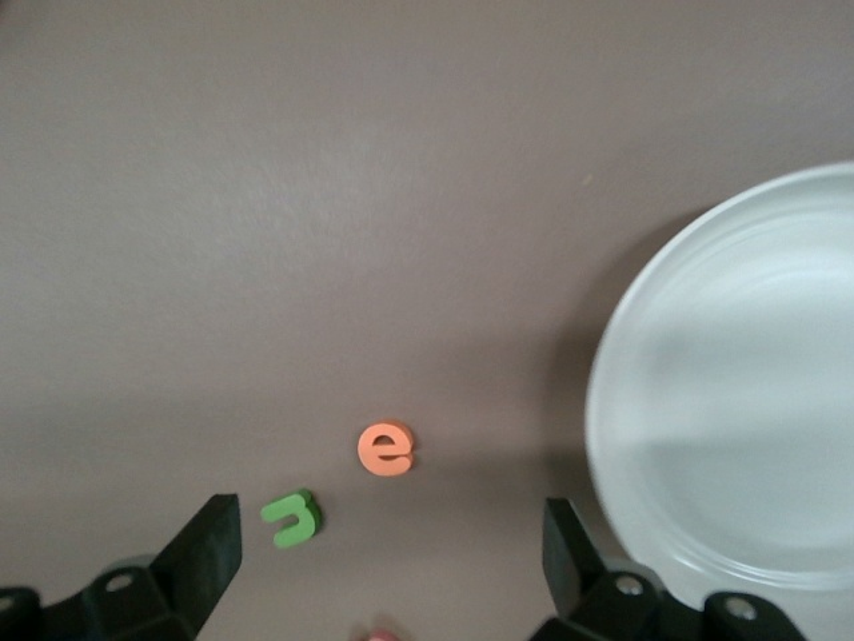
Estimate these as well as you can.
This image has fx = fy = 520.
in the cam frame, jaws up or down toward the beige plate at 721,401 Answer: up
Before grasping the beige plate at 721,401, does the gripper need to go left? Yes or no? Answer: no
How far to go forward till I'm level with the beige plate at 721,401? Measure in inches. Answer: ~2.4 inches
